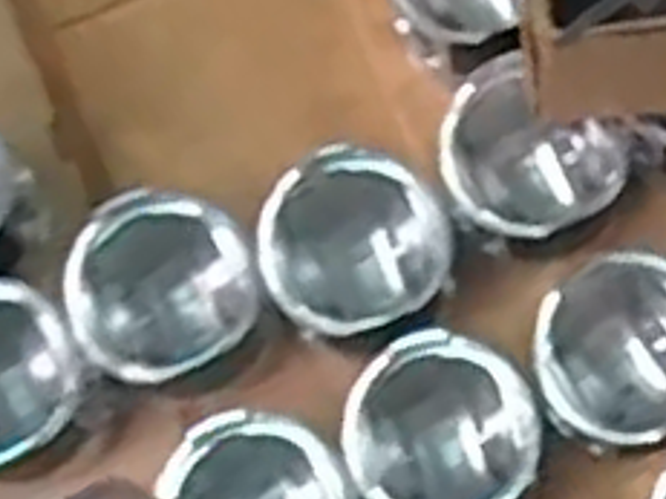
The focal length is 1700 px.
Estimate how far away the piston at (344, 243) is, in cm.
78.2
